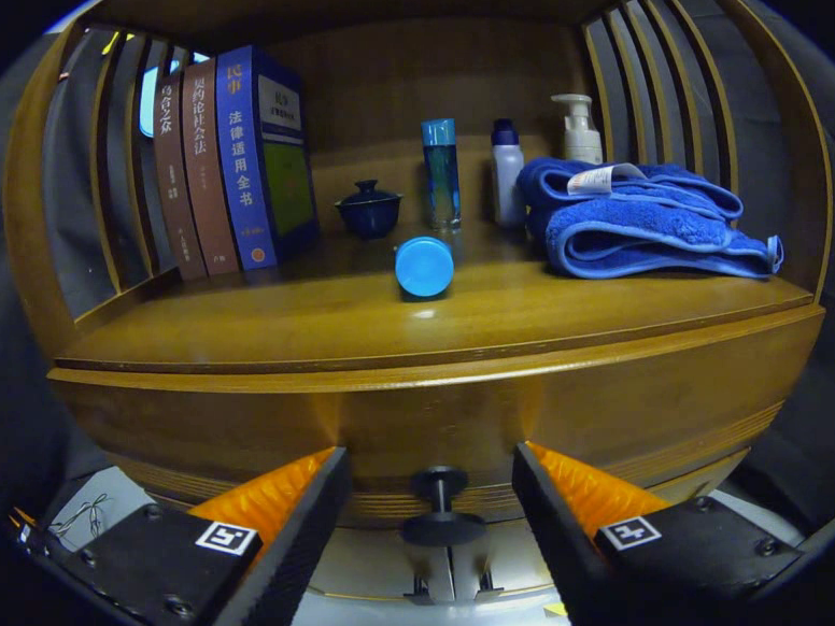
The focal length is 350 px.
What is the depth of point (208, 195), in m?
0.276
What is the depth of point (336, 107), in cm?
39.0
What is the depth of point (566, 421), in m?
0.128
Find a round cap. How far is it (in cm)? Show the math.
Position in the image: (423, 254)
Endpoints: (395, 266), (453, 266)
Size in the image = 453 - 395 = 58 px
Real size ≈ 3.0 cm
Distance from the camera = focal length * real size / size in the image = 350 * 3.0 / 58 = 18.1 cm
